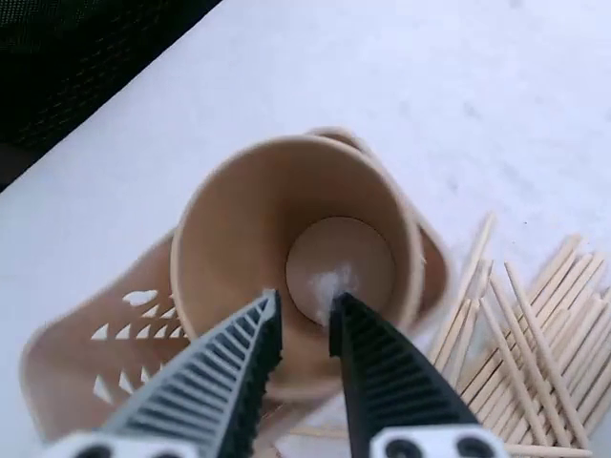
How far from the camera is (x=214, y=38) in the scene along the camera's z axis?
1.036ft

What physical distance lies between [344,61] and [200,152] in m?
0.116

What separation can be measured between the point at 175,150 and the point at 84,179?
2.85 inches

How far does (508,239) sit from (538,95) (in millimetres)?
93

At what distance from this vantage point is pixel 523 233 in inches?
10.19

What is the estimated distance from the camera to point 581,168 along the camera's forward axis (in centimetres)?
26.1

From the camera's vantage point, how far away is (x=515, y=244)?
258 millimetres

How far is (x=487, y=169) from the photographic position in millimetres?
270

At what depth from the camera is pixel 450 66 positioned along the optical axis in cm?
28.3

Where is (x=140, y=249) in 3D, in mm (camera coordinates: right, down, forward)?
(-107, 18, 302)

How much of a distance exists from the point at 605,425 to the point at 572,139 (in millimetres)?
164

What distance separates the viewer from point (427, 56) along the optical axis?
0.286 meters

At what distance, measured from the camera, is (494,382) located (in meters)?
0.243

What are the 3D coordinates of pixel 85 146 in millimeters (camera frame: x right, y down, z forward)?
(-155, -57, 323)
